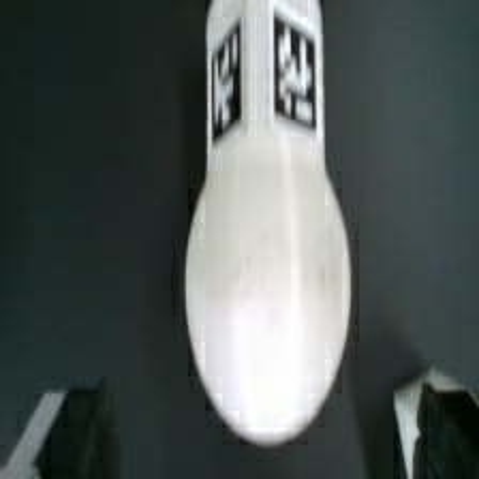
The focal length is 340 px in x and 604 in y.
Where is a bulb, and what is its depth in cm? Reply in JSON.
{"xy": [266, 257], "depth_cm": 10.0}
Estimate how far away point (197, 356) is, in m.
0.118
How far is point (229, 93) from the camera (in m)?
0.124
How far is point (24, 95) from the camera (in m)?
0.155
